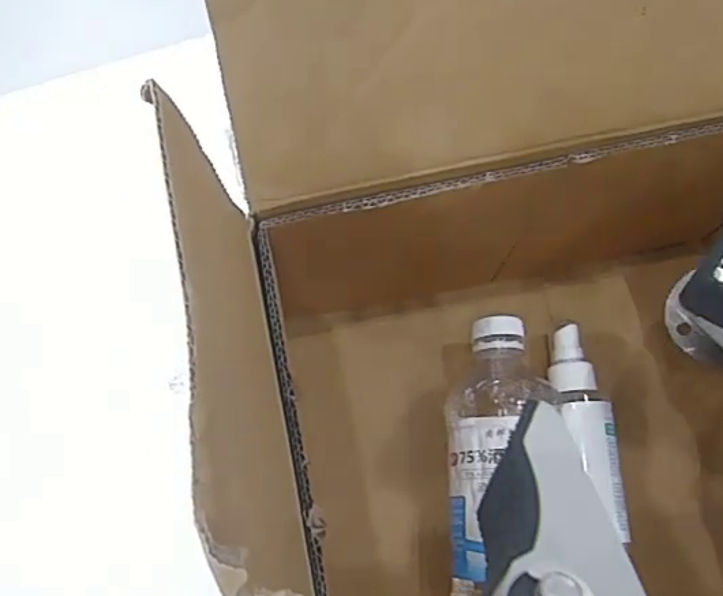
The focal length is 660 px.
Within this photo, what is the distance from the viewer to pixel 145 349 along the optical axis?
453 millimetres

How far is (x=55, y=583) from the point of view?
0.39 metres

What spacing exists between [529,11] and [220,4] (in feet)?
0.42

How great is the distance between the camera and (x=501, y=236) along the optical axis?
410 mm

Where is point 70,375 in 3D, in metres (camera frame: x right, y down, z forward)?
(-0.209, 0.055, 0.442)

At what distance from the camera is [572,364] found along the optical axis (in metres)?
0.44

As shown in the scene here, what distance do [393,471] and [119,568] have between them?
19.6 cm

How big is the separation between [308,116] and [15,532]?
1.113 ft

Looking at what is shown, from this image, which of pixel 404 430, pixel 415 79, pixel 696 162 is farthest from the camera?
pixel 404 430

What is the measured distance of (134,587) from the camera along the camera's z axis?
399 millimetres

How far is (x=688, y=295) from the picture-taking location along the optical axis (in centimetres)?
24.0

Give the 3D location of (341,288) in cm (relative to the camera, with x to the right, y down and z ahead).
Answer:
(-1.3, -0.6, 42.7)

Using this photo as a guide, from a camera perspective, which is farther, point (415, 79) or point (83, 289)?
point (83, 289)

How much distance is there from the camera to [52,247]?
1.551 ft

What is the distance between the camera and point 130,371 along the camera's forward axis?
447 millimetres

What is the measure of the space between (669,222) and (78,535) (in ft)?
1.41

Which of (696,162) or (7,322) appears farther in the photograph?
(7,322)

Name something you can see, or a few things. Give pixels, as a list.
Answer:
- spray bottle (579,413)
